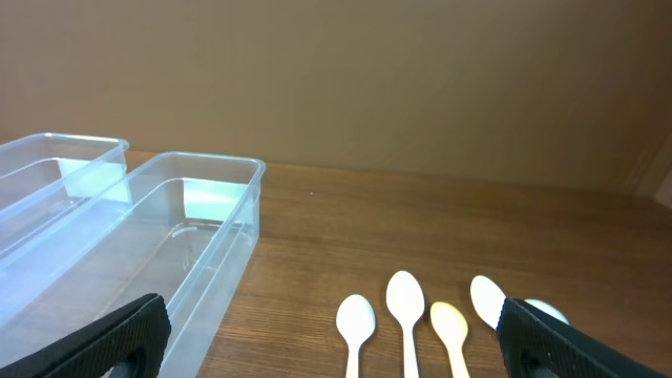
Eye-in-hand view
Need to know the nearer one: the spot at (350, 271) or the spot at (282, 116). It looks like the spot at (350, 271) is nearer.
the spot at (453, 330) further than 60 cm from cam No
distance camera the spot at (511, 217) Roughly 51 cm.
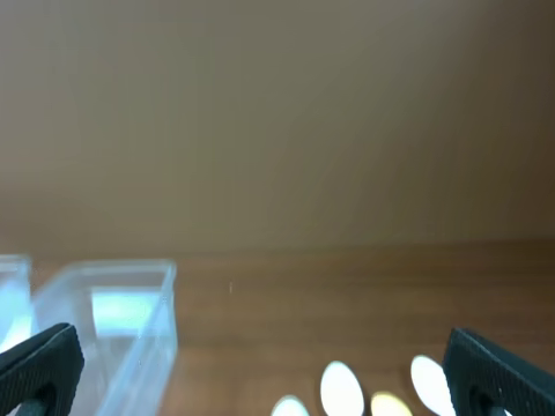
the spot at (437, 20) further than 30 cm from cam Yes
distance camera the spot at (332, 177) Roughly 61 cm.
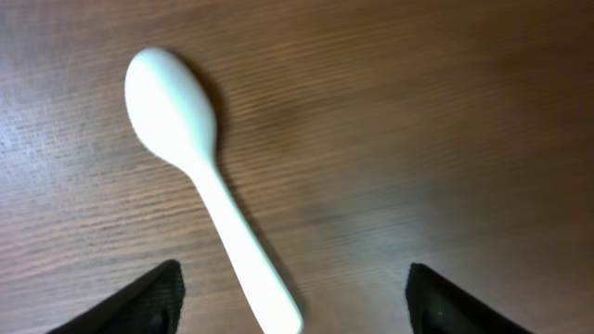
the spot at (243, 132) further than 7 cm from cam Yes
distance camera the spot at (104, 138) Roughly 13 cm.
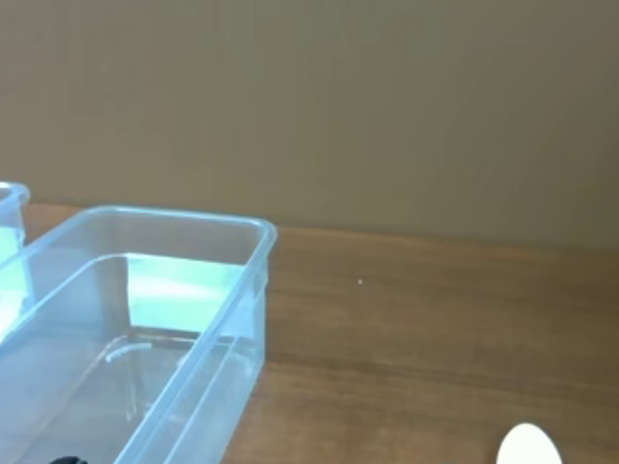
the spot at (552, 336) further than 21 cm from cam Yes
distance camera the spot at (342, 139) Roughly 60 cm.
